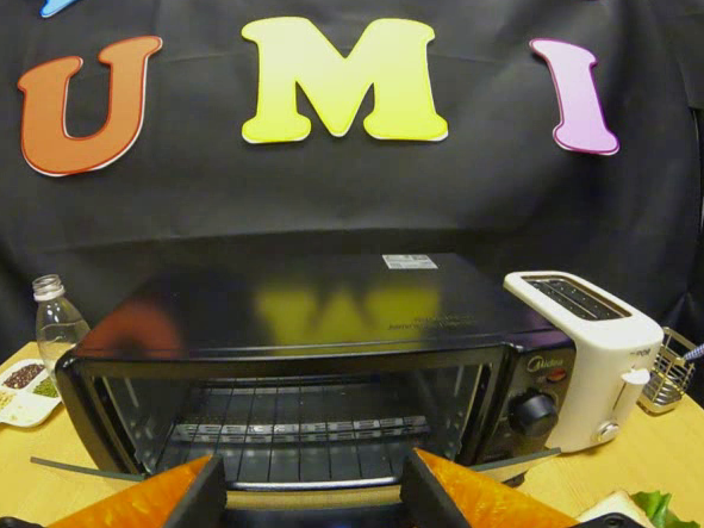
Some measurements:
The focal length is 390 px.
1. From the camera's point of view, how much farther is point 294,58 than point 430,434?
Around 239 mm.
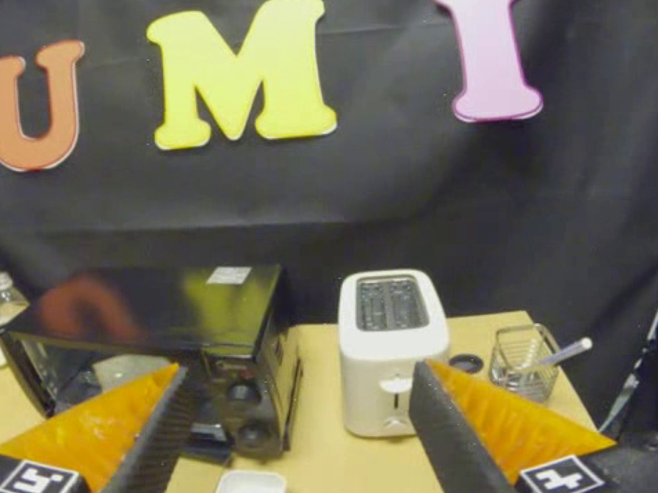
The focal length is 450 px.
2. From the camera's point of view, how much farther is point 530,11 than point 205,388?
Around 222 mm.
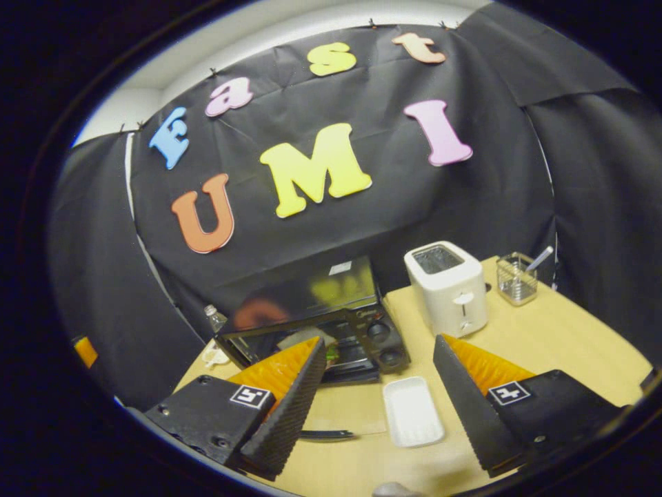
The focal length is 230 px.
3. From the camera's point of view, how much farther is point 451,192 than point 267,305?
Around 211 mm.
